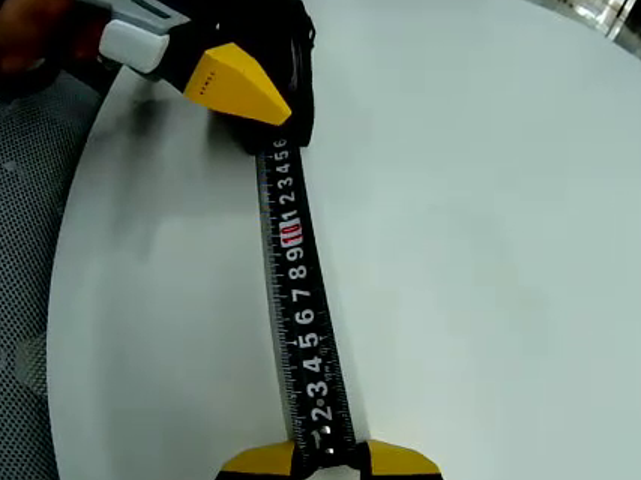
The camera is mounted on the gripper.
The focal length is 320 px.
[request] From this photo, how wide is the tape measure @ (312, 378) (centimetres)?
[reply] 2.2 centimetres
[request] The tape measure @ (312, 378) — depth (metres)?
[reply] 0.115 metres
